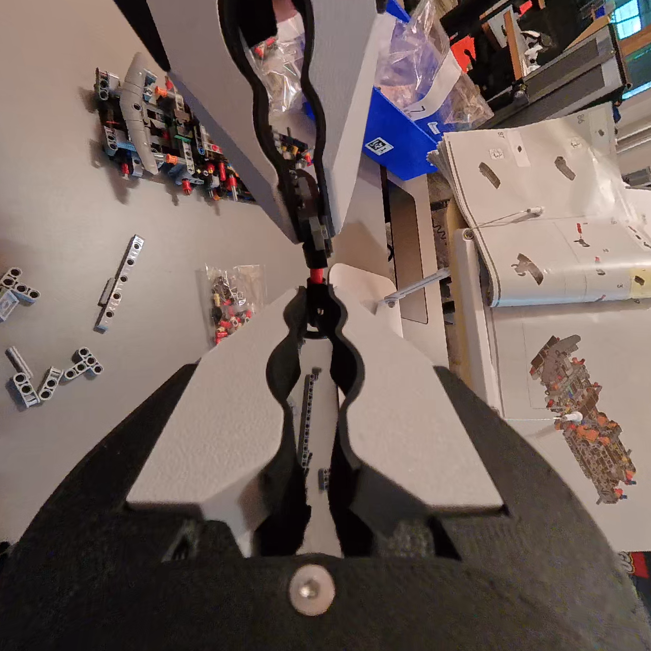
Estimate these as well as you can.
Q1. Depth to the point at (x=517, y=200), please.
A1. Relative to the camera, the point at (x=517, y=200) sits at a depth of 444 millimeters.

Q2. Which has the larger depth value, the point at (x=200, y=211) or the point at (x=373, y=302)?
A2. Of the point at (x=200, y=211) and the point at (x=373, y=302), the one sitting further away is the point at (x=373, y=302).

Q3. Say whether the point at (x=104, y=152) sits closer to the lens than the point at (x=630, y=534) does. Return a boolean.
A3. true

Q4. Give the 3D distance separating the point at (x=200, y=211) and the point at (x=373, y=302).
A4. The distance separating the point at (x=200, y=211) and the point at (x=373, y=302) is roughly 288 millimeters.

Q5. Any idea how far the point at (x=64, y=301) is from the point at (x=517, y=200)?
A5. The straight-line distance between the point at (x=64, y=301) and the point at (x=517, y=200) is 460 millimeters.

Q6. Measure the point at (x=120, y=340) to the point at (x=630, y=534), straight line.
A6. From the point at (x=120, y=340) to the point at (x=630, y=534) it is 510 millimeters.

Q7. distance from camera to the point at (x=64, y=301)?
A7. The distance between the lens and the point at (x=64, y=301) is 280 millimeters.

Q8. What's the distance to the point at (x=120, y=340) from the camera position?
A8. The estimated depth of the point at (x=120, y=340) from the camera is 304 millimeters.

